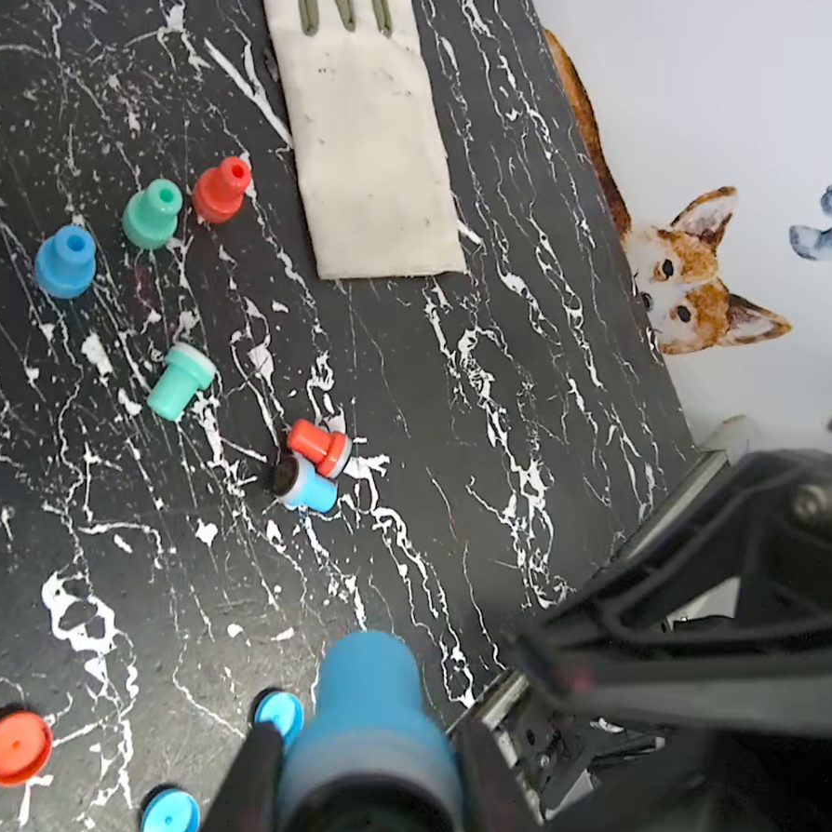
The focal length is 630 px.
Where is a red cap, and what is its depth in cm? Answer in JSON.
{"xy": [225, 181], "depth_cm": 33.5}
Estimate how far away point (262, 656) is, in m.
0.339
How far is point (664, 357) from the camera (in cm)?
67.4
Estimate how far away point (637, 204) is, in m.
0.638
